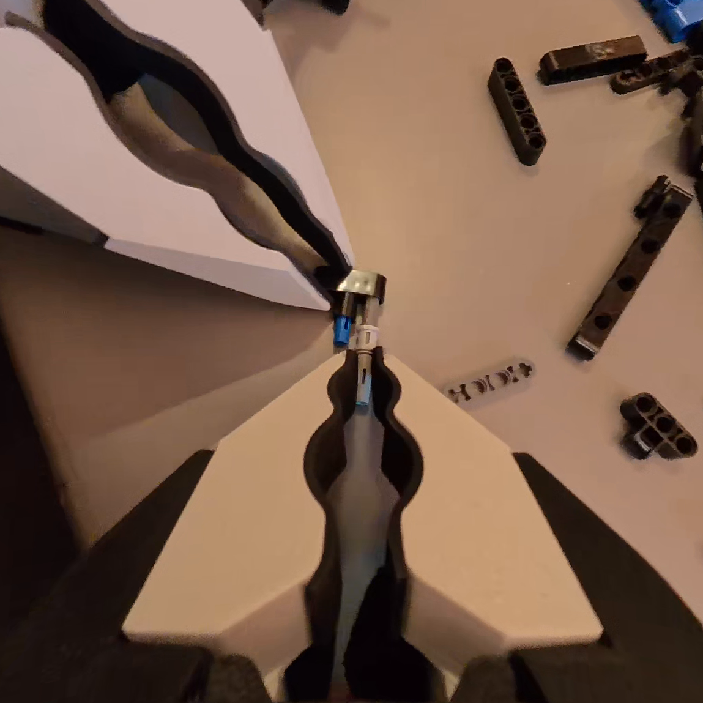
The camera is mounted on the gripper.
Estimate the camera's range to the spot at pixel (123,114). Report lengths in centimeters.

18.8 centimeters

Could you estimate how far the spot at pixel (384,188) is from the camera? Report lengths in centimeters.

17.8 centimeters

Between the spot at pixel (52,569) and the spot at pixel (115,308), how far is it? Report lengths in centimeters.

7.9 centimeters

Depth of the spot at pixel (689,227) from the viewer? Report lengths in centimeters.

17.3 centimeters

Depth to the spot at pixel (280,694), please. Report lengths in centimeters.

12.0 centimeters

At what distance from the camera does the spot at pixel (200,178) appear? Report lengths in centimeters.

18.0 centimeters

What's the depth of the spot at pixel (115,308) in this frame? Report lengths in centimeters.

16.2 centimeters

